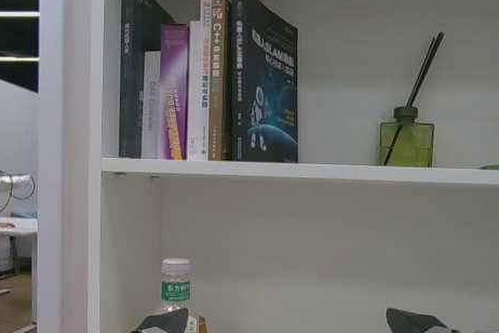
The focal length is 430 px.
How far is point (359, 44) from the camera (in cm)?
76.2
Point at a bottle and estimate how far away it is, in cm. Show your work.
Pixel: (405, 143)
Opposite edges: (379, 135), (433, 137)
Size in pixels = √((433 - 379)² + (137 - 135)²) = 54 px
True size ≈ 9.0 cm
Distance = focal length × true size / size in pixels = 430 × 9.0 / 54 = 71.7 cm
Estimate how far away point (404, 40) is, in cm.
75.3
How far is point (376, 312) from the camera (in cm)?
78.7
